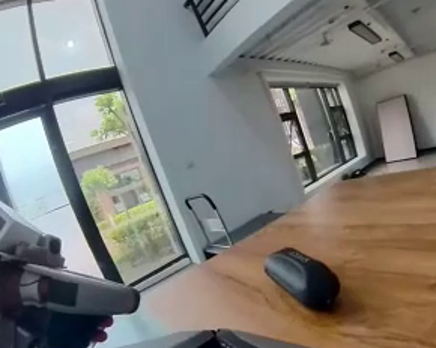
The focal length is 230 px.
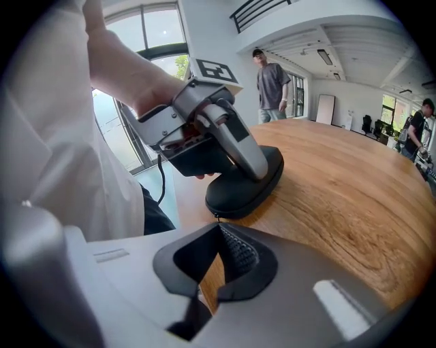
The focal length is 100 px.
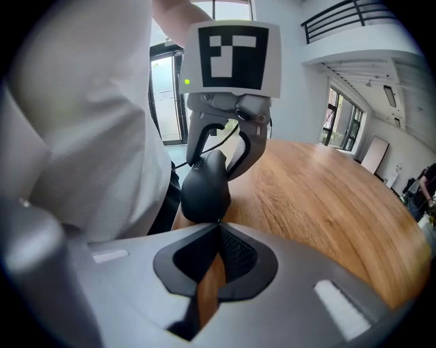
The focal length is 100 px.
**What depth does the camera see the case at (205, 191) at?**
Close to 0.4 feet.

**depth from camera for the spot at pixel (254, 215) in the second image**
Depth: 0.5 feet.

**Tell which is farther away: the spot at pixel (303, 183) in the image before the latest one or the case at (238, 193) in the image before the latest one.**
Looks like the spot at pixel (303, 183) in the image before the latest one.

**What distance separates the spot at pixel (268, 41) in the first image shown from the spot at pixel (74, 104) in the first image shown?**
Somewhere around 8.1 feet.

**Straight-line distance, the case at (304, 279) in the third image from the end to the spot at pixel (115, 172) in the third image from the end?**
It's about 8.6 feet.

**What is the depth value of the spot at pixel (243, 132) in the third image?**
0.4 feet or so.

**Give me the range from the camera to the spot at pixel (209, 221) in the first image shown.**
It's roughly 7.9 feet from the lens.

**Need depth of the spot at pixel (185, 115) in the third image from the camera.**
Somewhere near 7.3 feet.

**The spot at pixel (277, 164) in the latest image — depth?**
I'd say 1.0 feet.

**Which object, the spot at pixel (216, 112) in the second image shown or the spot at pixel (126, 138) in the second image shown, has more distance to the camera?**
The spot at pixel (126, 138) in the second image shown is further away.

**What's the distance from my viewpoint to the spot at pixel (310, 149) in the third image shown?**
Roughly 1.4 feet.

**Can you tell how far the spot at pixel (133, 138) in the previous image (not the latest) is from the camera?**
That's 6.0 feet.

